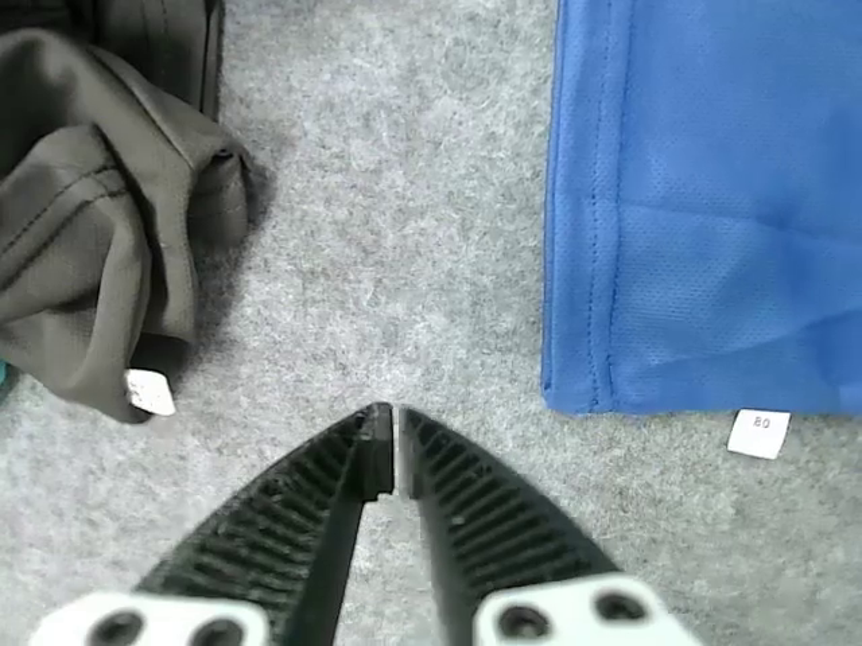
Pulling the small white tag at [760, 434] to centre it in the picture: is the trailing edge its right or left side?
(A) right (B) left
(A) right
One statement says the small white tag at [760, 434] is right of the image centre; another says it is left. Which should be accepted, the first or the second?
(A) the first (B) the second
(A) the first
